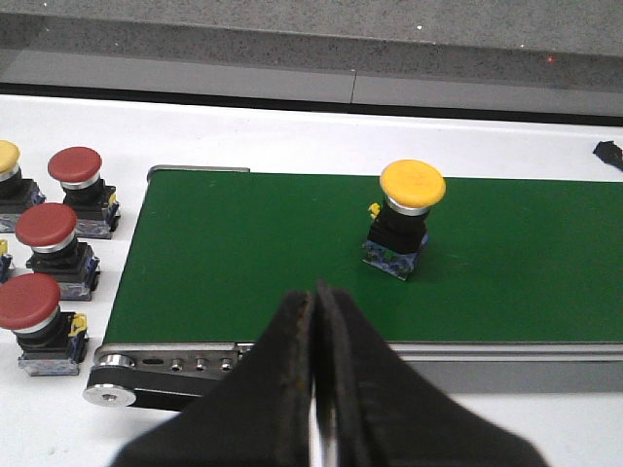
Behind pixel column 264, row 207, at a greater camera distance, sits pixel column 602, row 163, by 18 centimeters.
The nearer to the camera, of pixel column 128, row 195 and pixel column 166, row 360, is pixel column 166, row 360.
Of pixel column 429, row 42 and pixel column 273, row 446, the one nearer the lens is pixel column 273, row 446.
